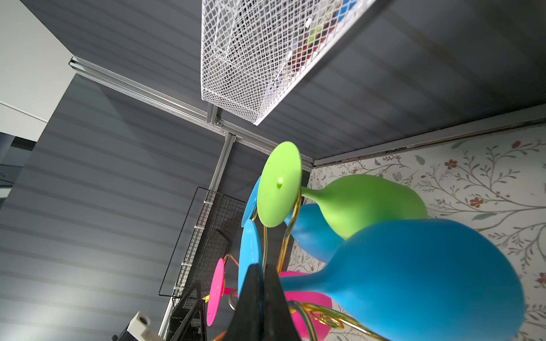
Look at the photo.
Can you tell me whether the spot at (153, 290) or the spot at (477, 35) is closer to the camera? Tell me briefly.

The spot at (477, 35) is closer.

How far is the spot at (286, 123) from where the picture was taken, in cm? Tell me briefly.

Its depth is about 61.5 centimeters.

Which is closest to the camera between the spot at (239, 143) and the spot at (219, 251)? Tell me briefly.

The spot at (219, 251) is closer.

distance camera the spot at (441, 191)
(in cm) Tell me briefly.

35.5 centimeters.

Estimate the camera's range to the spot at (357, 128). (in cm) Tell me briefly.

51.6 centimeters, roughly.

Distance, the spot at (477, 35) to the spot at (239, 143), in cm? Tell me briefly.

About 68.2 centimeters.

